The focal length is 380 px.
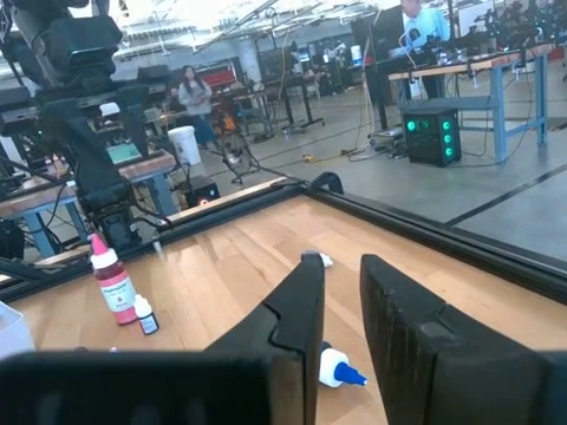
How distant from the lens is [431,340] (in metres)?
0.061

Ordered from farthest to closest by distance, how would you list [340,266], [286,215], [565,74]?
[565,74] > [286,215] > [340,266]

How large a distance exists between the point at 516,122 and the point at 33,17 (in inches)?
147.85

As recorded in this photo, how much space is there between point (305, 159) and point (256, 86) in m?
1.066

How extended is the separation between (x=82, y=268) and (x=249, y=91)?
4031 millimetres

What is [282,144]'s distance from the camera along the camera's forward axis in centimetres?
454.9

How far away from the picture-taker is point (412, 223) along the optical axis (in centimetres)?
52.2

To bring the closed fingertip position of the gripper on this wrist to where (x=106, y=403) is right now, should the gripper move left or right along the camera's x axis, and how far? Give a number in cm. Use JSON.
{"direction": "left", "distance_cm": 3.5}

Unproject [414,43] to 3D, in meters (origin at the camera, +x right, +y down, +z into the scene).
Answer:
(1.161, -1.506, 3.335)

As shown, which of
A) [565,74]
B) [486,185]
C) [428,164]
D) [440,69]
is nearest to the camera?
[486,185]

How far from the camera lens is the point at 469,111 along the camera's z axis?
3.353 meters

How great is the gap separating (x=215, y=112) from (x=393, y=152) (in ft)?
6.729

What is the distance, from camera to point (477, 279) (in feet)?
1.295

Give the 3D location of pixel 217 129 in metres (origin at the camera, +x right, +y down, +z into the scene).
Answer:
(-0.748, -0.961, 4.503)

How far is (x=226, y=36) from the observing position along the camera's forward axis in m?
4.257

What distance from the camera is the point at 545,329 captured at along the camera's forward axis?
0.306 metres

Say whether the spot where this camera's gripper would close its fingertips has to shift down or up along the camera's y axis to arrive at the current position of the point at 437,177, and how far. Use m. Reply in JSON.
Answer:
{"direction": "up", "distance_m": 0.305}

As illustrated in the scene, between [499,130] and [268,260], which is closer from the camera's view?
[268,260]

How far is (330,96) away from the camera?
14.993 ft

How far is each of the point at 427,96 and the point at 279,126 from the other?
1751mm

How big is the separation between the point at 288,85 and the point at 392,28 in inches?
53.74

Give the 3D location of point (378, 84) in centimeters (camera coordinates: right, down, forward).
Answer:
(97.2, -130.6, 386.3)

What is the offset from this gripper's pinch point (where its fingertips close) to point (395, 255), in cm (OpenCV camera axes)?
(12.5, 3.6, 37.6)

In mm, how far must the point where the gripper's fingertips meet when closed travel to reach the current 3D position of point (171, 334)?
390

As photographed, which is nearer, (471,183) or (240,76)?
(471,183)

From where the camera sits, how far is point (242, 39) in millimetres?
4284
